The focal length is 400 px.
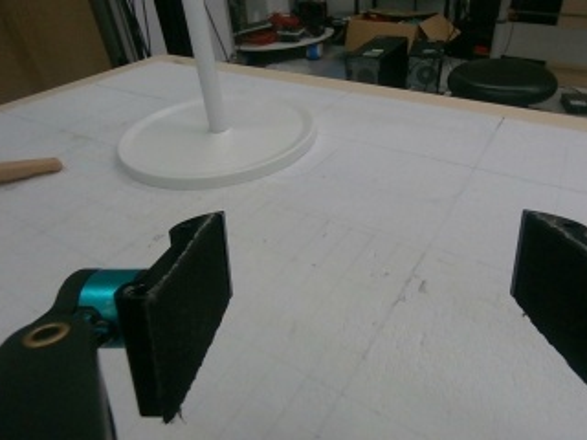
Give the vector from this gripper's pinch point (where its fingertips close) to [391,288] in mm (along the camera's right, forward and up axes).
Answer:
(44, 141, -38)

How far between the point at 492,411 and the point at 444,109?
37.9 cm

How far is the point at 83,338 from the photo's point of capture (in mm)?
60

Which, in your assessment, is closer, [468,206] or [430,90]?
[468,206]

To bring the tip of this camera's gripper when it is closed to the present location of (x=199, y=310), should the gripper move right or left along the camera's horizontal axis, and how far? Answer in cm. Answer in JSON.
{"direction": "left", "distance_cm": 3.8}

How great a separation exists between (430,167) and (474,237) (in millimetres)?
103

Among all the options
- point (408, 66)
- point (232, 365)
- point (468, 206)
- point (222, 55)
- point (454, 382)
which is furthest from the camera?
point (222, 55)

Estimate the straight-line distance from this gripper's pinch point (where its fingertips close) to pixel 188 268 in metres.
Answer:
0.050

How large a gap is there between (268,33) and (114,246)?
3.113 meters

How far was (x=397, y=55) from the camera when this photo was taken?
1812mm

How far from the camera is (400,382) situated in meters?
0.201

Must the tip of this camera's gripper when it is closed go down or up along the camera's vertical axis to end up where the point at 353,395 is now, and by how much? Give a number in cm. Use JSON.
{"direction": "down", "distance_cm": 8.2}

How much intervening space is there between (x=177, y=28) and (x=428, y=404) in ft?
5.063

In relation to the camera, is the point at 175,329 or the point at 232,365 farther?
the point at 232,365

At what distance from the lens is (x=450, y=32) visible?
2574 millimetres

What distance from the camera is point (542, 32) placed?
1.691 m

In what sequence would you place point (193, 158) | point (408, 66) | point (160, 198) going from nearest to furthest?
point (160, 198), point (193, 158), point (408, 66)

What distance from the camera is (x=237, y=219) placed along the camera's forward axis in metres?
0.328

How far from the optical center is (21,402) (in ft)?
0.161

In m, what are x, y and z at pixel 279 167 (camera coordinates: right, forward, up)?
(-0.012, 0.384, 0.050)

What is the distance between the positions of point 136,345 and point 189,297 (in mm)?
15

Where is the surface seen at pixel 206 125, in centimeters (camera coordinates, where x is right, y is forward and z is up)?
(-9.7, 45.9, 10.7)

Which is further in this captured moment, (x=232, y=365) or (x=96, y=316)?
(x=232, y=365)

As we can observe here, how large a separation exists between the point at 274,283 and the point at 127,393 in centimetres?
10.2

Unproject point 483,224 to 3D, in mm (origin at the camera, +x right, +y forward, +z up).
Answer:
(145, 293, -3)

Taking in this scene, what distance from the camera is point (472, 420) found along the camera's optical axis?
18.1cm

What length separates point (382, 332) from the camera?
0.226 meters
